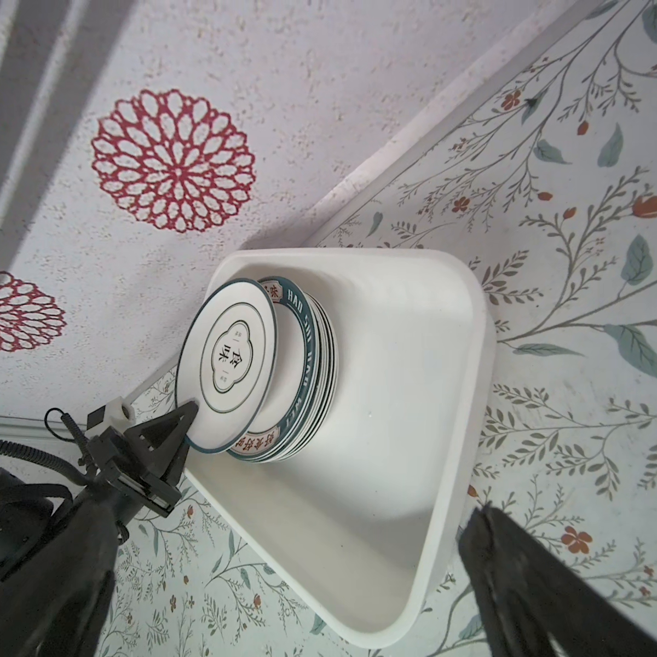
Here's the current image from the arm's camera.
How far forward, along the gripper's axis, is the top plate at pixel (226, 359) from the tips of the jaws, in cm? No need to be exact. 29 cm
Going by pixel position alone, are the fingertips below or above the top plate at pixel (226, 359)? below
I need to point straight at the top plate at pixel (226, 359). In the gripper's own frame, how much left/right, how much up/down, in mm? 84 mm to the left, then 135 mm down
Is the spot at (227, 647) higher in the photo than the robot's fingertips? no
